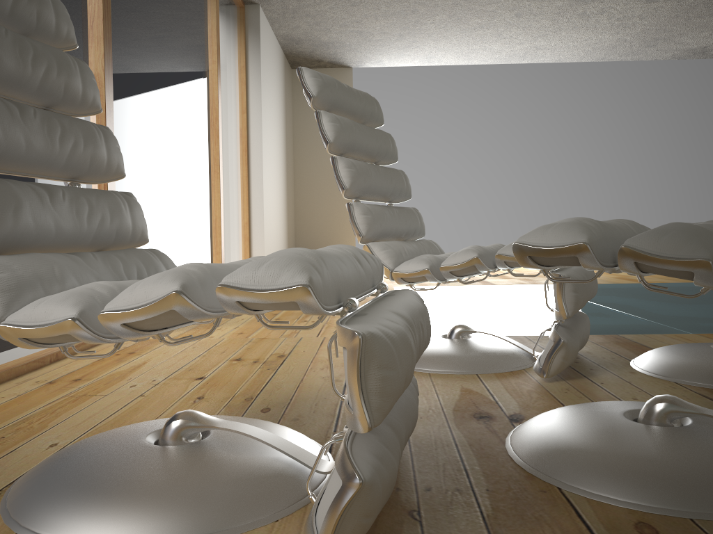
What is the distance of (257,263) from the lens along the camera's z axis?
2.58 feet

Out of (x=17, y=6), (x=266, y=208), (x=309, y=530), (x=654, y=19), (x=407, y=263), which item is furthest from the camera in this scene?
(x=654, y=19)

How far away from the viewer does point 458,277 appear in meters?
1.86

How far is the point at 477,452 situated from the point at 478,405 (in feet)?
1.08

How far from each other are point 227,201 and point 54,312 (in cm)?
396

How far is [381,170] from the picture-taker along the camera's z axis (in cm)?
217

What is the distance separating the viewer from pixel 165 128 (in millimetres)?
3327

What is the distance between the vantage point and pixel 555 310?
1699 millimetres

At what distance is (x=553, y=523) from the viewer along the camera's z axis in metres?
0.87

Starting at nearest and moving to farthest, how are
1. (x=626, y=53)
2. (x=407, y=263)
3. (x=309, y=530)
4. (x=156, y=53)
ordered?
(x=309, y=530) < (x=407, y=263) < (x=156, y=53) < (x=626, y=53)

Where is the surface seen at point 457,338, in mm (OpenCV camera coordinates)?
(333, 298, 2044)

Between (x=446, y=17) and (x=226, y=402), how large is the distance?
5.11m

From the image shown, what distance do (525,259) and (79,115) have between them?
1.01 meters

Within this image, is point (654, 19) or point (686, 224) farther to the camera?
point (654, 19)

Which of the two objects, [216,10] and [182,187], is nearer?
[182,187]

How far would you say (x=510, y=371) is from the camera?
1836 mm

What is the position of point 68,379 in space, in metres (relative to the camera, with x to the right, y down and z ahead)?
(-0.85, 0.39, 1.82)

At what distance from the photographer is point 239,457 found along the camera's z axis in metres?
1.01

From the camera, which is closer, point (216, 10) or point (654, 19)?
point (216, 10)

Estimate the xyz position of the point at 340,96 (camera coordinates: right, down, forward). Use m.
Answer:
(-0.06, -0.52, 2.11)

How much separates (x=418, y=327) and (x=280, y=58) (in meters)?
6.07

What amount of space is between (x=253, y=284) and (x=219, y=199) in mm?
3779

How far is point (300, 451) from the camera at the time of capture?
41.4 inches
